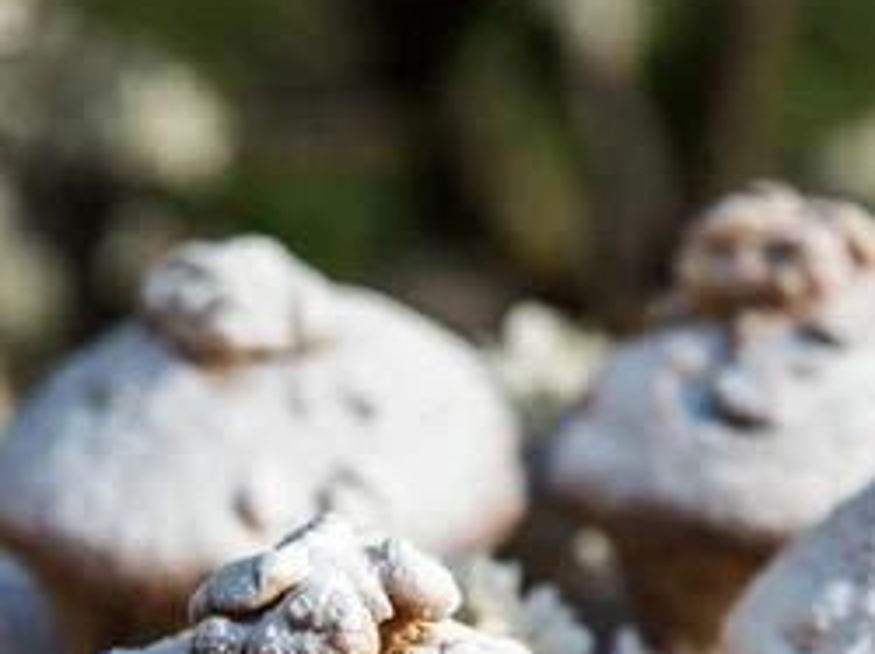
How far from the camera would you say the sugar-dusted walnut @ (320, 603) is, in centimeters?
39.1 centimeters
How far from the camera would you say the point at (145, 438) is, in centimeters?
51.1 centimeters
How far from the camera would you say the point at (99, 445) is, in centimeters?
51.3 centimeters
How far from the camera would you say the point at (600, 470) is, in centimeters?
51.8 centimeters
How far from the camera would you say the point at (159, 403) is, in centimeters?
51.4 centimeters
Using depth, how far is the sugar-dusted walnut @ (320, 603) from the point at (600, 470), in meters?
0.133 meters
